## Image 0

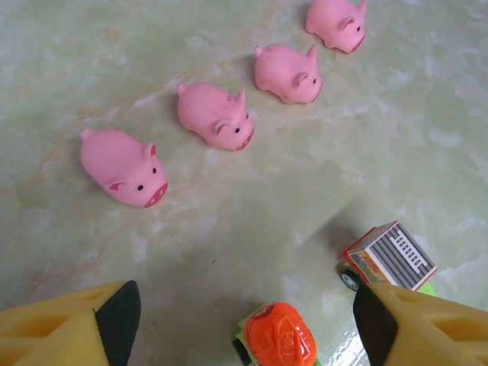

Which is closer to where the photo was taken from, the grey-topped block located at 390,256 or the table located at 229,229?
grey-topped block

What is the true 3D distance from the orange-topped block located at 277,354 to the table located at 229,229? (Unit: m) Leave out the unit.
0.070

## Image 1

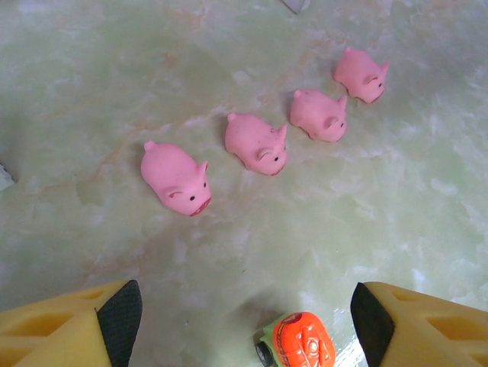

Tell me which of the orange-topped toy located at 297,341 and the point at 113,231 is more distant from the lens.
point at 113,231

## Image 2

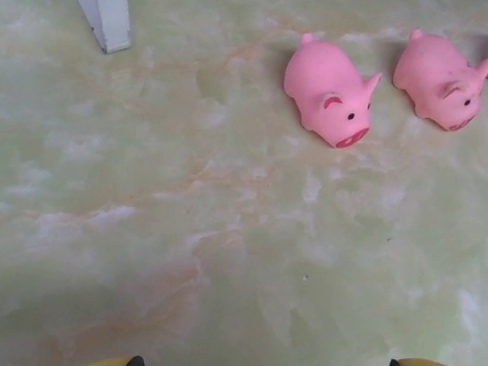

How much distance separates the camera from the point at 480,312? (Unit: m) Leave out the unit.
0.186

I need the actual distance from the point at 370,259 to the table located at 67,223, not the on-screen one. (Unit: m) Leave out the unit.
0.122

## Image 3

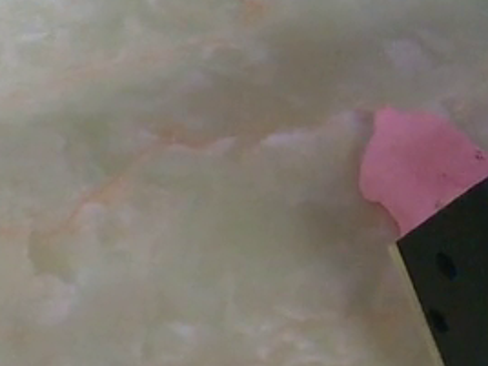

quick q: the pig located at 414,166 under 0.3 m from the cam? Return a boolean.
True

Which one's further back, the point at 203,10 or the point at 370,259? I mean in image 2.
point at 203,10

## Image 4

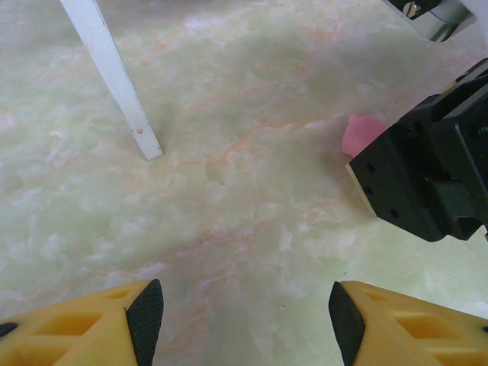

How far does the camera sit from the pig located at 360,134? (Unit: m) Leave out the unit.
0.198

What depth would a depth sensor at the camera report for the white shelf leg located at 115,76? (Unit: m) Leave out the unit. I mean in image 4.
0.140

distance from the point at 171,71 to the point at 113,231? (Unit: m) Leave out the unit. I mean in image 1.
0.127

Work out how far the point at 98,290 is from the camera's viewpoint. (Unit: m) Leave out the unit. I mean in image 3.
0.198

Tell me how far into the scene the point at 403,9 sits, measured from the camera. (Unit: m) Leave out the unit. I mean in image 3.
0.278

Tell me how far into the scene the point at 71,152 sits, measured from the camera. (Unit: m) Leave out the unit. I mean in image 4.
0.209

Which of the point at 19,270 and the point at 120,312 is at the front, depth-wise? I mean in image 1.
point at 120,312

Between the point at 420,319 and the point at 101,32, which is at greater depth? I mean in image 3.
point at 101,32

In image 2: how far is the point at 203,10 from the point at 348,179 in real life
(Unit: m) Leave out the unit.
0.107

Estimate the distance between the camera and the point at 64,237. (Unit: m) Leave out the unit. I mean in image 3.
0.206

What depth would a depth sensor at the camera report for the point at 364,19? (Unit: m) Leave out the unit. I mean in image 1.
0.311

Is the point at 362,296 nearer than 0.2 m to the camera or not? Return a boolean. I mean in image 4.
True

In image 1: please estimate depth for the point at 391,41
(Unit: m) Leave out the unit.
0.308

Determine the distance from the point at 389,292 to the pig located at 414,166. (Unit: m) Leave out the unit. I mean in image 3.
0.036

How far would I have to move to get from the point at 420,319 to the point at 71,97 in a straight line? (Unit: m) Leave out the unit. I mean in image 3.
0.128

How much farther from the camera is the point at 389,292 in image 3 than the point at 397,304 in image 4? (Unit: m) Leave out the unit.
0.139

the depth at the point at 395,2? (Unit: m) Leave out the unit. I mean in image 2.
0.253

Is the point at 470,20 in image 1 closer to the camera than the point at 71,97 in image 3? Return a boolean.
False

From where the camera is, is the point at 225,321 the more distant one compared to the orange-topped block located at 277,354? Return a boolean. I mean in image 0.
True

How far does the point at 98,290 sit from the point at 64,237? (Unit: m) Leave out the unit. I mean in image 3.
0.020

